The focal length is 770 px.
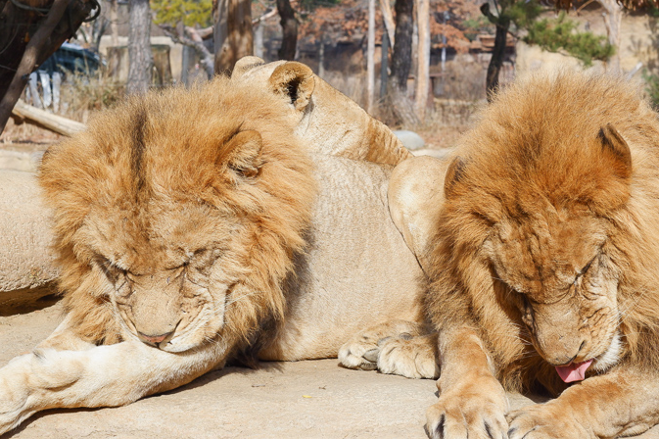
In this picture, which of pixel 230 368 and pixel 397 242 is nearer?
pixel 230 368

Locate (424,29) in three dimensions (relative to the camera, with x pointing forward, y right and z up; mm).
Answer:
(31764, 3875, 7733)

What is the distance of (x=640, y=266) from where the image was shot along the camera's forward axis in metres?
2.79

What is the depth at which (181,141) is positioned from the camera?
3071 millimetres

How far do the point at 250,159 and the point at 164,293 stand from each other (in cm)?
63

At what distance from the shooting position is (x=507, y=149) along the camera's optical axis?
9.73 feet

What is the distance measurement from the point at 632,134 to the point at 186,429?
2094 mm

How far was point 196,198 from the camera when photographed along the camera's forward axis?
3.00m

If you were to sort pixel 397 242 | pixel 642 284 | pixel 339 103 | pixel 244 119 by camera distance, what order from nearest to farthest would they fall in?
pixel 642 284
pixel 244 119
pixel 397 242
pixel 339 103

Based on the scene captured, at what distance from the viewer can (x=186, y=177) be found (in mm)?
2991

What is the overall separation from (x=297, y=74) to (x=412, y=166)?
3.56 feet

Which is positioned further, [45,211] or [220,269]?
[45,211]

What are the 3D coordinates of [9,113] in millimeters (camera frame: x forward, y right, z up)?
(5970, -2478, 822)

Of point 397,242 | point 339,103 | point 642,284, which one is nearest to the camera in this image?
point 642,284

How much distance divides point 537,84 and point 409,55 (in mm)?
15979

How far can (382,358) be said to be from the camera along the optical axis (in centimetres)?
389

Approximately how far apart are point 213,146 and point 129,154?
1.07 ft

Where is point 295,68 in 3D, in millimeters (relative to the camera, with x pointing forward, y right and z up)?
(5152, -228, 1004)

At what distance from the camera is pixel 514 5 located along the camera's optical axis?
1604cm

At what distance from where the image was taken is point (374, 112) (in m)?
18.5

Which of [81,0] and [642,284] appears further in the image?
[81,0]

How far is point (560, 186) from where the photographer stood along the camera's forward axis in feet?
9.03

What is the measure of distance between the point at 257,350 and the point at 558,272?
5.44 ft
